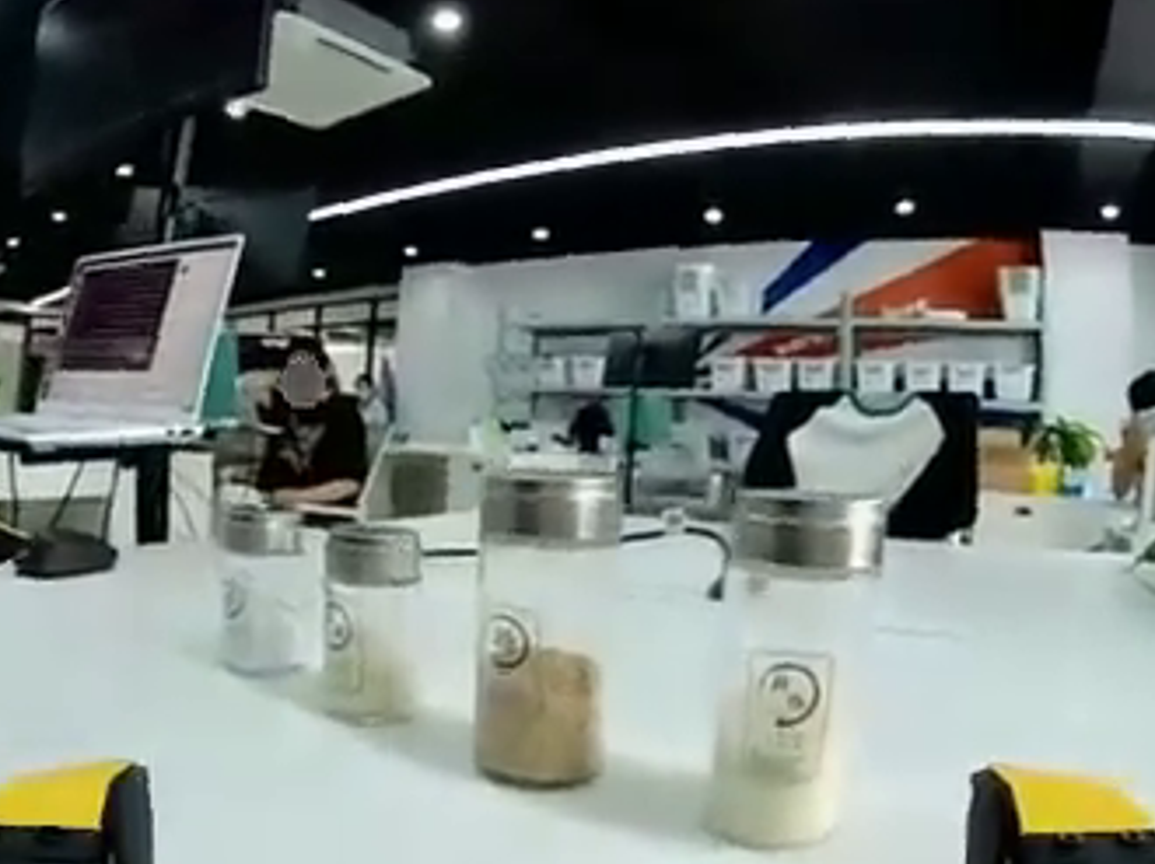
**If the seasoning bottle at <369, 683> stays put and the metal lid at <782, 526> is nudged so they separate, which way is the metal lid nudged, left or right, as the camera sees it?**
Right

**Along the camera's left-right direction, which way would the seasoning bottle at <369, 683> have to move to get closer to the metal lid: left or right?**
Right

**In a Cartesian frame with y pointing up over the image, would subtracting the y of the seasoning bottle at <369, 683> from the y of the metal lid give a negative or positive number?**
Positive

